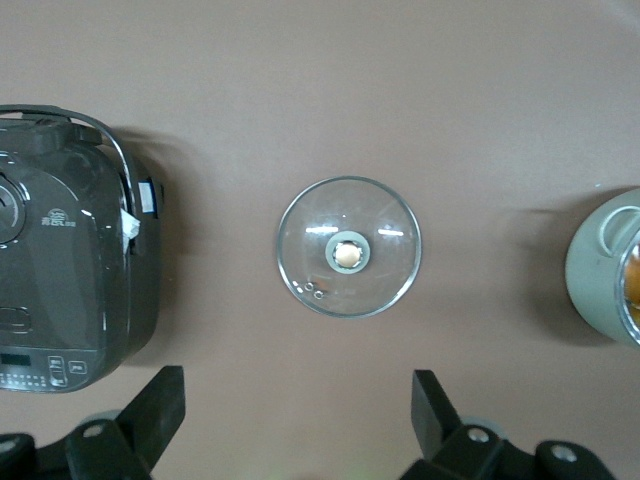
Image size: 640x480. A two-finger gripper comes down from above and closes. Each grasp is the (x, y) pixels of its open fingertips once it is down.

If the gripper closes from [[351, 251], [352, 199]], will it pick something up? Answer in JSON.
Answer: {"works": false, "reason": "finger_hits_object"}

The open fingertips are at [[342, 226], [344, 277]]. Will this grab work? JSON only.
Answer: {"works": true}

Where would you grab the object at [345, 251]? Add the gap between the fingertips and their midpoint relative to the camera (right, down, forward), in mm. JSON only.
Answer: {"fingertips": [[320, 252], [374, 250]], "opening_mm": 88, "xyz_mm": [39, 11, 628]}

